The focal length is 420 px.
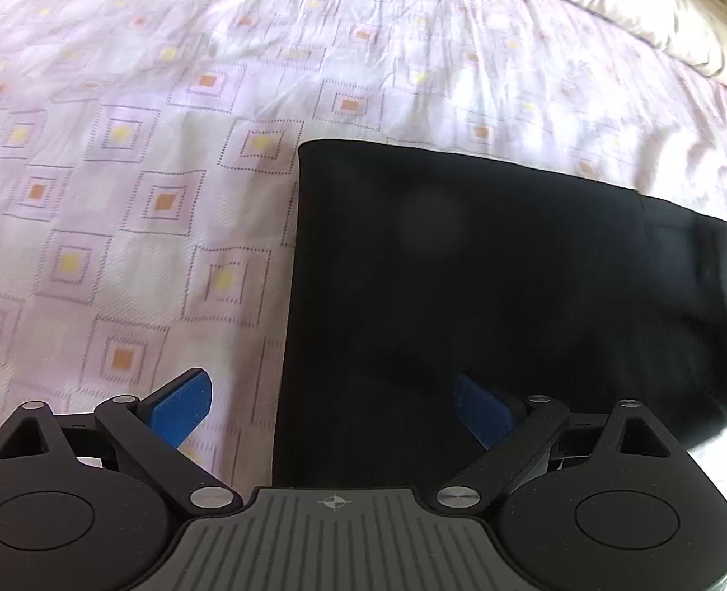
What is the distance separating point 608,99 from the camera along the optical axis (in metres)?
0.312

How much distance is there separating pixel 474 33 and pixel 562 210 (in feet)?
0.643

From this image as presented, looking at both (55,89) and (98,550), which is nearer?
(98,550)

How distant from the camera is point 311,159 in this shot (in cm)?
20.6

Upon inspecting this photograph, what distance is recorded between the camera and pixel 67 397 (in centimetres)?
15.4

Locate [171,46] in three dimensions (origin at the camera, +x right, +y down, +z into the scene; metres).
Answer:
(-0.131, -0.173, 0.231)

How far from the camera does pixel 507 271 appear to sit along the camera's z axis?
198 millimetres

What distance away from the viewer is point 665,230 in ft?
0.761

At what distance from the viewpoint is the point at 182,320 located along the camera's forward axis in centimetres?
17.7

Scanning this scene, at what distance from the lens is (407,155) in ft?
0.712

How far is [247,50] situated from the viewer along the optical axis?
0.239 metres

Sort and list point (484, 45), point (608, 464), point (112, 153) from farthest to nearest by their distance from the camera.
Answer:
point (484, 45)
point (112, 153)
point (608, 464)

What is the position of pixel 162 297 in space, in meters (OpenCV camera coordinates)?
(-0.093, 0.001, 0.179)

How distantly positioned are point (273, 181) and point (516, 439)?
17.4 cm

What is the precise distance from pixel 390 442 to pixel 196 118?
0.199 m

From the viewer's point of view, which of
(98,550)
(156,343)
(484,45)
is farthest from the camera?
(484,45)

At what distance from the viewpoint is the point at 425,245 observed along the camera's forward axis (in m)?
0.200

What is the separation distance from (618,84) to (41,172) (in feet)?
1.638

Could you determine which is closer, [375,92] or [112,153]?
[112,153]

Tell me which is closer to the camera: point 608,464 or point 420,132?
point 608,464

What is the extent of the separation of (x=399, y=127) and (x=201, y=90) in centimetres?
12.4

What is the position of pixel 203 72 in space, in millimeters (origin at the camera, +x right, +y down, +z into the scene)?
(-100, -142, 225)

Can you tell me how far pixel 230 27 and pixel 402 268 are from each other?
8.67 inches
